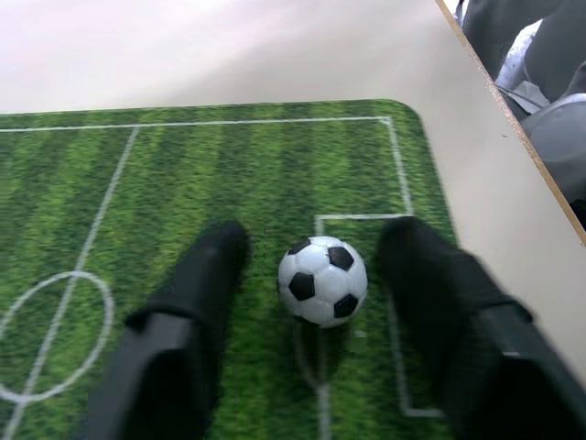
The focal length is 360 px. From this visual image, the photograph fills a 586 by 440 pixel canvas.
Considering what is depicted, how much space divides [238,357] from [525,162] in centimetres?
12.0

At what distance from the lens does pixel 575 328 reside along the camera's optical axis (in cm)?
9.3

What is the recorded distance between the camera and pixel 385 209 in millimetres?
121

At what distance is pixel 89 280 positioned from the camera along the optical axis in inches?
4.54

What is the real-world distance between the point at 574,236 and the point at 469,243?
0.033m

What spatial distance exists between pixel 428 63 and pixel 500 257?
112 mm

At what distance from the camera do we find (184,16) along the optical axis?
9.41 inches

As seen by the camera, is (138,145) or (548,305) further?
(138,145)

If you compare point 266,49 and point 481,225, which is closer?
point 481,225

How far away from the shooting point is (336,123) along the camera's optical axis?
0.150 meters

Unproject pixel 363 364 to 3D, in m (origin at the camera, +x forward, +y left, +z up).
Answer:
(0.089, -0.018, -0.036)

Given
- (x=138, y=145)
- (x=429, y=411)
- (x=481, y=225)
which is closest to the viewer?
(x=429, y=411)

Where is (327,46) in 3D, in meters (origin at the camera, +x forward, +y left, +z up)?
(0.194, -0.019, 0.095)

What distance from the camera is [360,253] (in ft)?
0.360

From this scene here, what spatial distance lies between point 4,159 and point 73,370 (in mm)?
115

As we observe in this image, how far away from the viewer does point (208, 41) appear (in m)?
0.213

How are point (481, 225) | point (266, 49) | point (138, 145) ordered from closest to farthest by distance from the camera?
point (481, 225)
point (138, 145)
point (266, 49)

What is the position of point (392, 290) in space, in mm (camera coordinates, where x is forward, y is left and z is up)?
(103, -28, -20)

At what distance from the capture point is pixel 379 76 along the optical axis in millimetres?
171

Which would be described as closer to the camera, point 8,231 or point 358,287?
point 358,287

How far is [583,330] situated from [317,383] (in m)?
0.071

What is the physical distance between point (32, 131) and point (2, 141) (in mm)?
14

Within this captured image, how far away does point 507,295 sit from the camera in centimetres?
7.2
